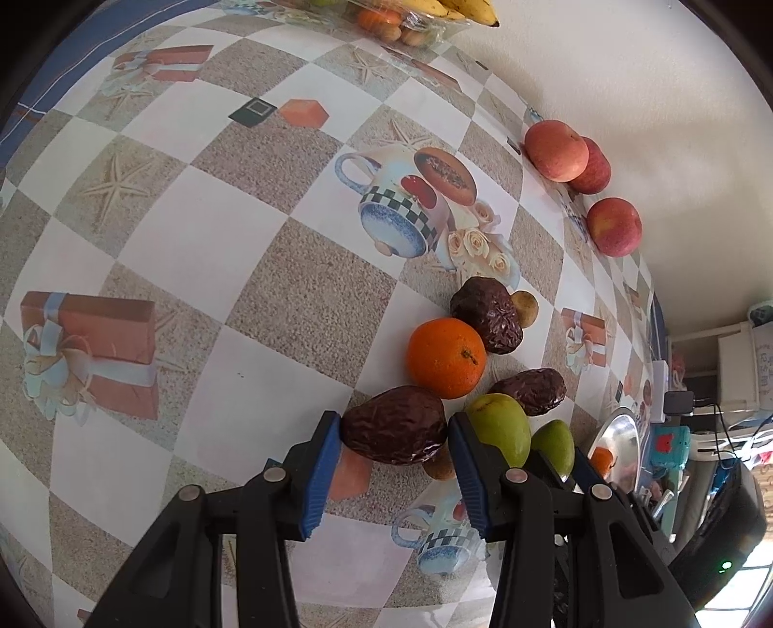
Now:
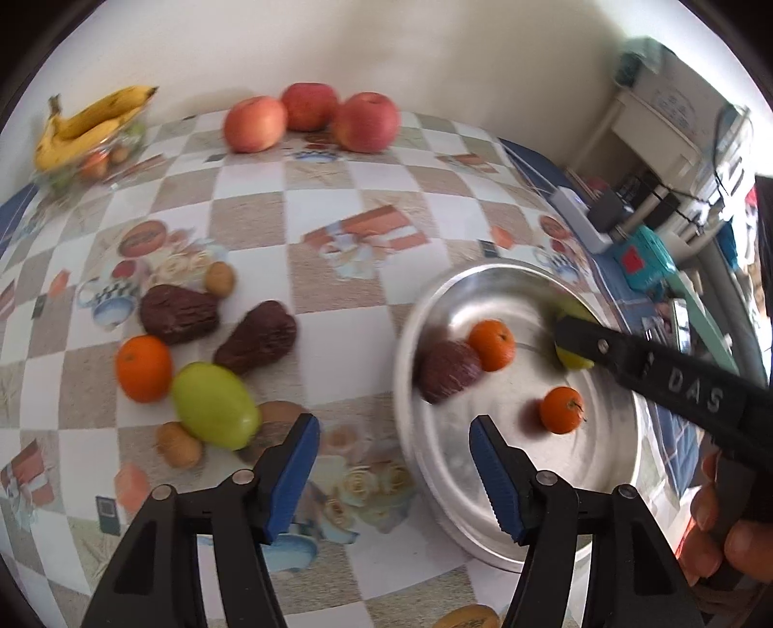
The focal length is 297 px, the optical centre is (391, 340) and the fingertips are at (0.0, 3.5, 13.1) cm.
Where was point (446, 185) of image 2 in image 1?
[625, 320]
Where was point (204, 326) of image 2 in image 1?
[506, 350]
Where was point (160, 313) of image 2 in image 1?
[500, 321]
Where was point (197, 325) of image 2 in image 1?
[506, 348]
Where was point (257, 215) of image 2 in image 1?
[545, 258]
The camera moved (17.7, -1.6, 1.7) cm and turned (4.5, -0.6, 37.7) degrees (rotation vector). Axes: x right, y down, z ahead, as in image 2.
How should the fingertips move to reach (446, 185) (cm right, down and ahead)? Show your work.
In image 1: (625, 320)
Lens distortion: too large to triangulate
Depth ~ 28.7 cm
Right of the camera ~ 5.9 cm
Down from the camera ~ -16.8 cm
Offset = (right, down, depth) - fingertips = (5.9, -16.8, 28.7) - (0.0, 3.5, 13.1) = (5.9, -20.3, 15.6) cm
Between the fingers? no
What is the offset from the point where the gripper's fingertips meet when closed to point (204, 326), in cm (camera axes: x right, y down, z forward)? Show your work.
In image 1: (506, 350)
Lens distortion: too large to triangulate
Depth ~ 15.3 cm
Right of the camera ~ -11.3 cm
Down from the camera ~ -0.8 cm
Offset = (right, down, depth) - fingertips = (-11.3, -0.8, 15.3) - (0.0, 3.5, 13.1) = (-11.3, -4.3, 2.2) cm
Between the fingers? no
